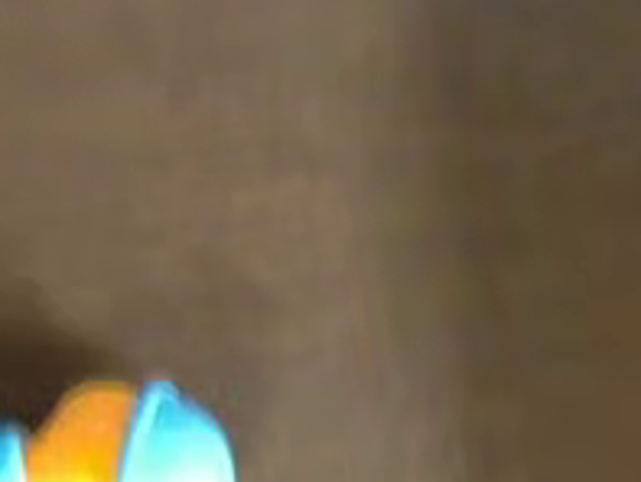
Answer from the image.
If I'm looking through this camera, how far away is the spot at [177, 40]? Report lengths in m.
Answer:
0.316 m.
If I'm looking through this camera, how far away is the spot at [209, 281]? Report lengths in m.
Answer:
0.303 m.
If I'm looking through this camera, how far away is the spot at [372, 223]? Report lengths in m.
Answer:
0.318 m.
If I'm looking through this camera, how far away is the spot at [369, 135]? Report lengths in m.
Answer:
0.323 m.
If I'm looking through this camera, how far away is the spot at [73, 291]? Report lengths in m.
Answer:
0.294 m.
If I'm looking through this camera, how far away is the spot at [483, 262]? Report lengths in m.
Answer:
0.322 m.
